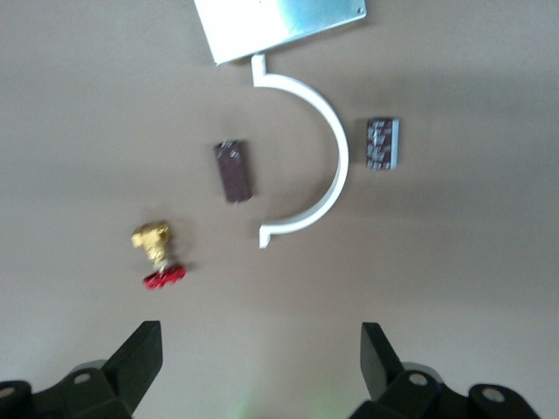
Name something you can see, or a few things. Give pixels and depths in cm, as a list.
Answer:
- red handle (164, 278): 40.2 cm

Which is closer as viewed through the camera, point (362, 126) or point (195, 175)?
point (362, 126)

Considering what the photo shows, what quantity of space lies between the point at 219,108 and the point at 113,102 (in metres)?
0.113

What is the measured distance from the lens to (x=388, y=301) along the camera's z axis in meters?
0.431

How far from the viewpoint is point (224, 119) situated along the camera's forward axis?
350 millimetres

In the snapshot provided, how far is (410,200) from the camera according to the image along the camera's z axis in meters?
0.371

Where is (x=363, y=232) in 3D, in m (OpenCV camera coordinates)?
(0.094, 0.022, 0.392)

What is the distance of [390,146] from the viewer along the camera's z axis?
0.322 meters

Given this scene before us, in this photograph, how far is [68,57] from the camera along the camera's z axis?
0.336 metres

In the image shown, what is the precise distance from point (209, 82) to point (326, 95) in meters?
0.117

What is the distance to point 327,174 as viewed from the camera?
1.201 ft

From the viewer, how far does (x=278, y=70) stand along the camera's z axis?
0.326 meters

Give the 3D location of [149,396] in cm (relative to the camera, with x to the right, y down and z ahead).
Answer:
(-21.8, 30.2, 55.2)

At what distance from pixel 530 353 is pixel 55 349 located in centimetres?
68.9

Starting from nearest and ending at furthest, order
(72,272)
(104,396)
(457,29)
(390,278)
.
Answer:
(104,396), (457,29), (390,278), (72,272)

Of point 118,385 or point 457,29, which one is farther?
point 457,29

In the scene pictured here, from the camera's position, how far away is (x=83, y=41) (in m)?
0.329

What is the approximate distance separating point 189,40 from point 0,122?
0.238m
